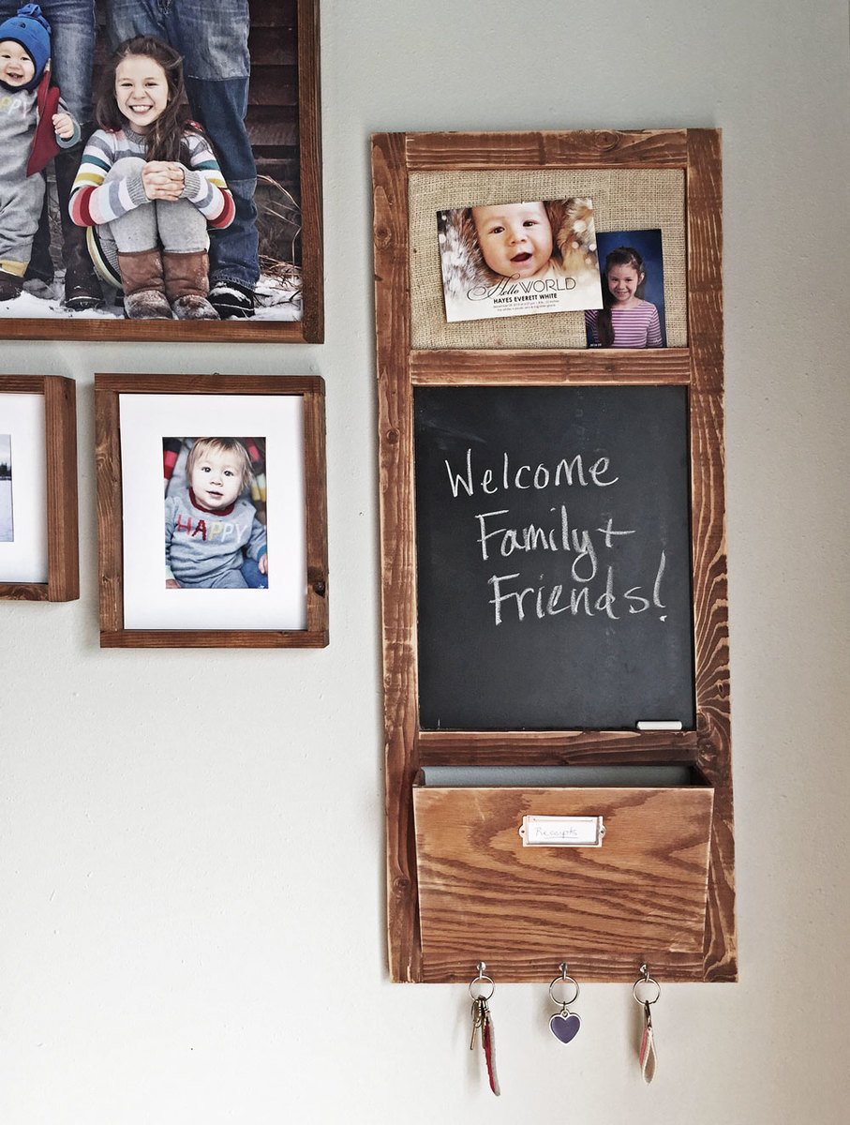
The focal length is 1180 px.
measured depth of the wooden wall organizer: 4 ft.
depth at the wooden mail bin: 4 ft.
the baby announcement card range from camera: 4 ft.
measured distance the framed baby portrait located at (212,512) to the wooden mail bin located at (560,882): 2 ft.
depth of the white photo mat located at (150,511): 4 ft.
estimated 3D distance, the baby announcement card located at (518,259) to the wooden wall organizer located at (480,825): 2 ft.
